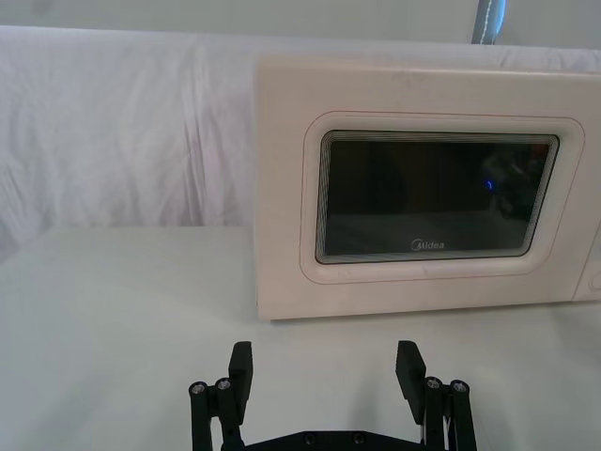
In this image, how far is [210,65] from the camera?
1.977ft

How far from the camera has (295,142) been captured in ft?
0.979

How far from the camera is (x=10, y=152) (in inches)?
24.23

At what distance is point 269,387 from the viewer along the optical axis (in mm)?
310

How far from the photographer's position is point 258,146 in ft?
0.969

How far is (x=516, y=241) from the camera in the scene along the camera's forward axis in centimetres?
38.1

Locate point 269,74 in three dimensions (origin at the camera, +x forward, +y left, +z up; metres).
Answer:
(0.275, 0.025, 0.113)

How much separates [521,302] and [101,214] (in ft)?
2.188

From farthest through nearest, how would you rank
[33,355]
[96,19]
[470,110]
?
[96,19] > [33,355] > [470,110]

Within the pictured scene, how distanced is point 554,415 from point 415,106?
0.879 ft

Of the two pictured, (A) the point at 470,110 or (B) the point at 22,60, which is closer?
(A) the point at 470,110

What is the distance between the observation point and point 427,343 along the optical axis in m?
0.362

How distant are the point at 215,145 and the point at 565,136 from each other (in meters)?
0.506

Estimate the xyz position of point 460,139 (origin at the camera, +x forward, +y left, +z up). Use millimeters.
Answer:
(323, -137, 76)

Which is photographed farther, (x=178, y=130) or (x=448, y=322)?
(x=178, y=130)

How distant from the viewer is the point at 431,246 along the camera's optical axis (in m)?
0.368

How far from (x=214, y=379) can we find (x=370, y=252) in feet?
0.594

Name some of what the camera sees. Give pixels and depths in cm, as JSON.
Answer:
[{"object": "cream microwave door", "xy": [440, 196], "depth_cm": 34.7}]
